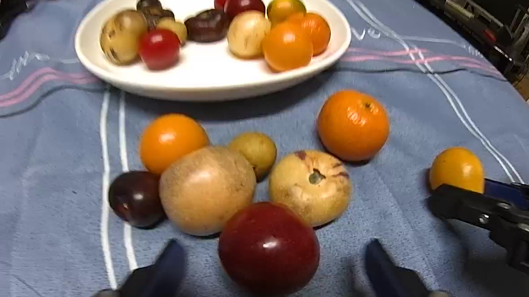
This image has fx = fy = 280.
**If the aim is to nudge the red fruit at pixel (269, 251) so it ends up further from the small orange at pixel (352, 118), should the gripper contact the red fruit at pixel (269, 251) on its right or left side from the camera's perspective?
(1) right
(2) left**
(1)

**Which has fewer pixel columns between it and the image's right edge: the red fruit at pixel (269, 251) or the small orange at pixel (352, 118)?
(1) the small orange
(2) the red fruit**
(1)

